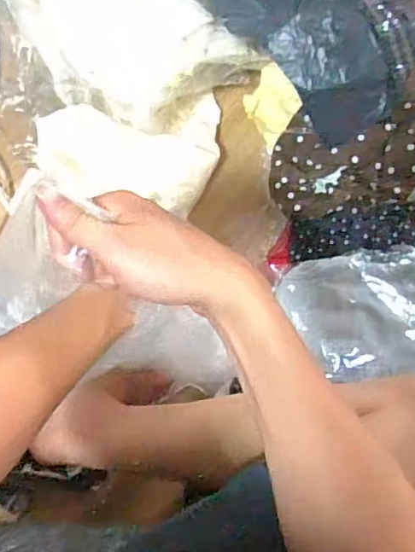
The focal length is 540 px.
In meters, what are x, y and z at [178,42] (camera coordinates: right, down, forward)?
(-0.035, -0.288, 0.676)

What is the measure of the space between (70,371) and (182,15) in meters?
0.50

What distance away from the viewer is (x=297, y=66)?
2.030 ft

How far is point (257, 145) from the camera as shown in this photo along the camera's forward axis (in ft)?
2.42

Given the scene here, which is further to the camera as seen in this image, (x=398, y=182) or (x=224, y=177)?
(x=224, y=177)

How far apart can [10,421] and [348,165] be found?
0.50 m

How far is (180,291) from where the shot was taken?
1.025 ft

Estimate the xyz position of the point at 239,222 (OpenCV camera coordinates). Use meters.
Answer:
(0.043, -0.072, 0.730)

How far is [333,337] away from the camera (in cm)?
59.8

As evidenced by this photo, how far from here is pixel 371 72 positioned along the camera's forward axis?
0.63 metres

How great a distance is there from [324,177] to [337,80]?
0.364 feet

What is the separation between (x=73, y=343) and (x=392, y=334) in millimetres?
362

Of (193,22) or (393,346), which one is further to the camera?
(193,22)

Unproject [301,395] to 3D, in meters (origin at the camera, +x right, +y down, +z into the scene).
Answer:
(0.055, 0.070, 0.311)

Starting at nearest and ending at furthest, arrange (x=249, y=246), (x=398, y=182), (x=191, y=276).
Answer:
(x=191, y=276), (x=398, y=182), (x=249, y=246)

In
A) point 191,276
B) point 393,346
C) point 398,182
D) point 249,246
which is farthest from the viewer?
point 249,246

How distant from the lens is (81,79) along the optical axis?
0.68 meters

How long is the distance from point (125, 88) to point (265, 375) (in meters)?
0.49

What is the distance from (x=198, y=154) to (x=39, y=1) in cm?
26.4

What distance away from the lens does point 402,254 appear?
0.60m

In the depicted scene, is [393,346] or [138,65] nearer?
[393,346]

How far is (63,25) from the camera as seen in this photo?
2.202ft

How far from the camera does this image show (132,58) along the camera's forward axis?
0.68 metres
